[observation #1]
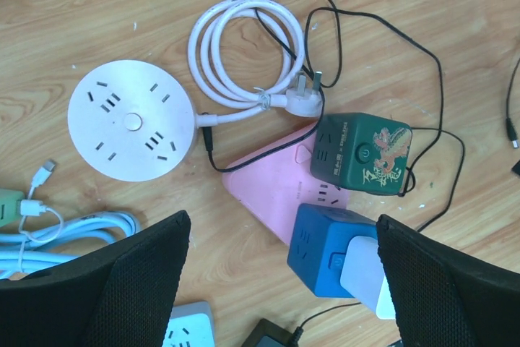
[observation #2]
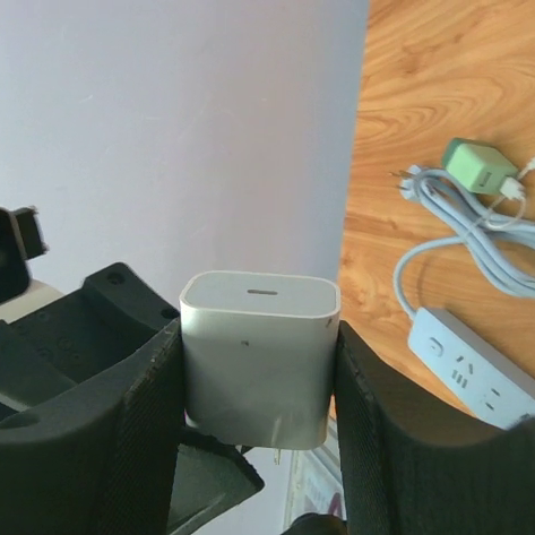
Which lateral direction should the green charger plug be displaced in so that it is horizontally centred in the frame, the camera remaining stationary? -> left
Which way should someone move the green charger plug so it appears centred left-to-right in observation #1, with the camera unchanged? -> left
